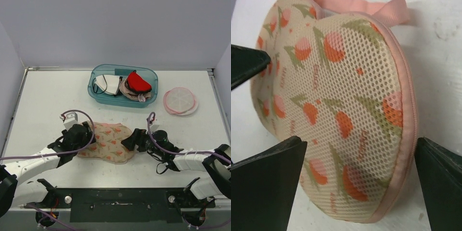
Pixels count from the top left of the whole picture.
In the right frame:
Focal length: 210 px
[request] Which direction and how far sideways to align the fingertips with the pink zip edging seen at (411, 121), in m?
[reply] right: 0.033
